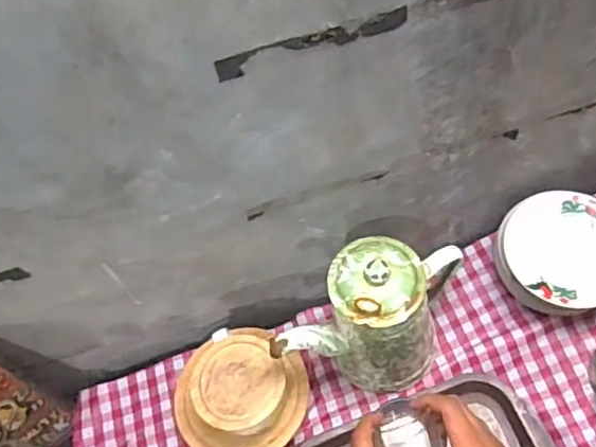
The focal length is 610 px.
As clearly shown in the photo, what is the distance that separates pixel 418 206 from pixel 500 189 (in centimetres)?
11.8

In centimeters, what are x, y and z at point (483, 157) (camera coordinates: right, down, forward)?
(20.6, -7.3, 65.0)

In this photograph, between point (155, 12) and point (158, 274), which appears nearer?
point (155, 12)

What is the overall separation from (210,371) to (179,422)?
0.345 ft

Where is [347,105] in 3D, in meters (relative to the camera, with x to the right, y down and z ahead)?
(0.045, -0.102, 0.519)

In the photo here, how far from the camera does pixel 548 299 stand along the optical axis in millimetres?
649

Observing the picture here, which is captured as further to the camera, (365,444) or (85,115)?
(365,444)

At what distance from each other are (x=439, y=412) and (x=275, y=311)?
321mm

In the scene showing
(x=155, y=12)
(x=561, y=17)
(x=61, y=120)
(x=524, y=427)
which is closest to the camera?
(x=155, y=12)

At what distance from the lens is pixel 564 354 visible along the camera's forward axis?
692 mm

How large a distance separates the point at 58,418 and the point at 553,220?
0.64m

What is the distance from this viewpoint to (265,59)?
45.3cm

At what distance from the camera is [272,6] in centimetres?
41.7

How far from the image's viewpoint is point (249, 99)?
1.582 feet

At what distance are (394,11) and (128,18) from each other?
0.610 feet

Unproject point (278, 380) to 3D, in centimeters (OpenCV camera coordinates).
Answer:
(-1.7, 16.7, 65.0)

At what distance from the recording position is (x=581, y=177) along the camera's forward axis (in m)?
0.74

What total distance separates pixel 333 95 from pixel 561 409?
0.45 metres

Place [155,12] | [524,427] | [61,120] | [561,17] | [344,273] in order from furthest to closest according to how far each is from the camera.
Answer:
1. [524,427]
2. [344,273]
3. [561,17]
4. [61,120]
5. [155,12]

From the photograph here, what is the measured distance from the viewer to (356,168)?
0.60m

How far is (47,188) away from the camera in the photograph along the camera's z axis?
50.8 cm

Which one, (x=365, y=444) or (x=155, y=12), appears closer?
(x=155, y=12)

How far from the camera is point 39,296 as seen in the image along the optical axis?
0.64 m
